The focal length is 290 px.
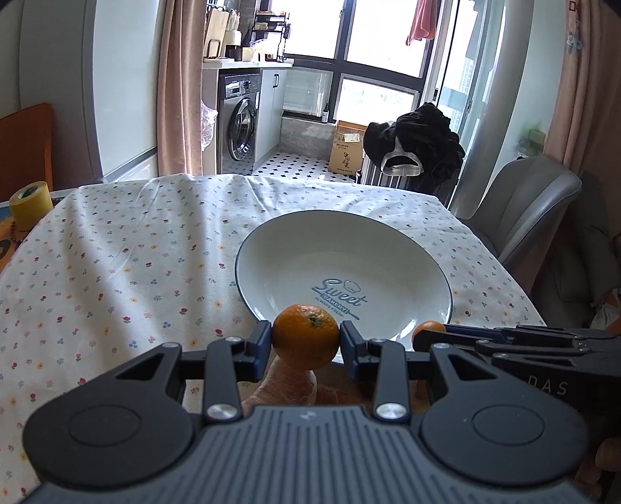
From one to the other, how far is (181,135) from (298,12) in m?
2.131

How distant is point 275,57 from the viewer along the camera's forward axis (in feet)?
6.995

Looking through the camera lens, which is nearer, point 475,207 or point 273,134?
point 475,207

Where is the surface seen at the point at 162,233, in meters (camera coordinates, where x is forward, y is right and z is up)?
(0.330, -0.181, 0.032)

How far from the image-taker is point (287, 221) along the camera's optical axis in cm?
32.1

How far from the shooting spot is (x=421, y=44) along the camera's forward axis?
1.938 metres

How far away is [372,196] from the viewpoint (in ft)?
1.626

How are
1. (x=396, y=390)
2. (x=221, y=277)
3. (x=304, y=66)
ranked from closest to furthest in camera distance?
(x=396, y=390), (x=221, y=277), (x=304, y=66)

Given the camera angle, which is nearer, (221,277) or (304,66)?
(221,277)

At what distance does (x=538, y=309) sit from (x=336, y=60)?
2563 millimetres

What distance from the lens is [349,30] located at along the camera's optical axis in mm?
2011

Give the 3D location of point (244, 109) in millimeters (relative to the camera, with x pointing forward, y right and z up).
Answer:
(1698, -411, 991)

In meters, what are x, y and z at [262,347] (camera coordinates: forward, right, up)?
(0.110, -0.018, -0.035)

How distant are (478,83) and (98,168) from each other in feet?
5.730

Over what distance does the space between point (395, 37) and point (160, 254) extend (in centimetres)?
279.5

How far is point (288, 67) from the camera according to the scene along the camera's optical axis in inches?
90.30

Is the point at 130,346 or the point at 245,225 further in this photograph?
the point at 245,225

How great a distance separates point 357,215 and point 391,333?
154 mm

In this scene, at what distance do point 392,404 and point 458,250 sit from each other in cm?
39.5

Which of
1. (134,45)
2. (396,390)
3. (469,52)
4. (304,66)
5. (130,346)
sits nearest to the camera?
(396,390)

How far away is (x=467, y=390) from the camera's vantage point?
0.061 m

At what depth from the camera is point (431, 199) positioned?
0.539 meters

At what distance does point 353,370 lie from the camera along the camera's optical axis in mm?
98
